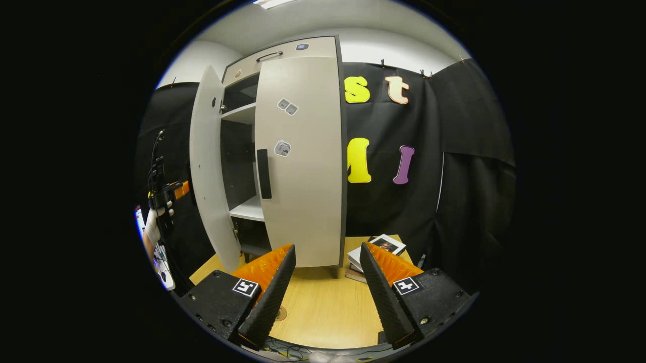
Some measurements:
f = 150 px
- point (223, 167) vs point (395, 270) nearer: point (395, 270)
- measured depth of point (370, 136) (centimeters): 79
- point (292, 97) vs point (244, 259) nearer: point (292, 97)
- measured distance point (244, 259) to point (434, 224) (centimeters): 127
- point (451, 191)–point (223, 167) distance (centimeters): 125
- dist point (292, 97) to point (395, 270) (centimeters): 46
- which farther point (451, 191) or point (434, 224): point (434, 224)
